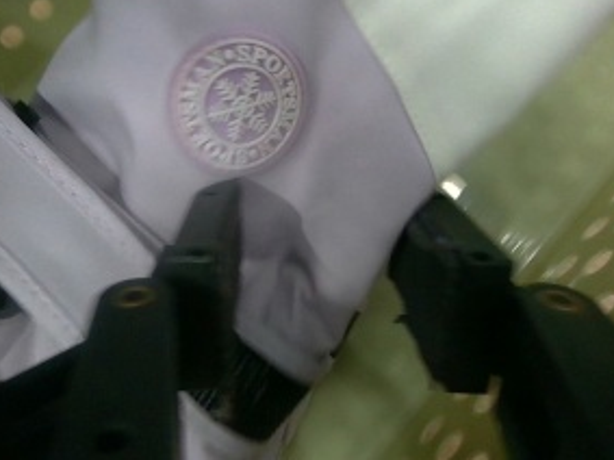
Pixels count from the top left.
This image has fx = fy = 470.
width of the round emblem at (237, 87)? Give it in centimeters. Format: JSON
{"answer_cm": 2.5}
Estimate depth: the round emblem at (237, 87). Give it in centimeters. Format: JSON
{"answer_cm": 8.9}
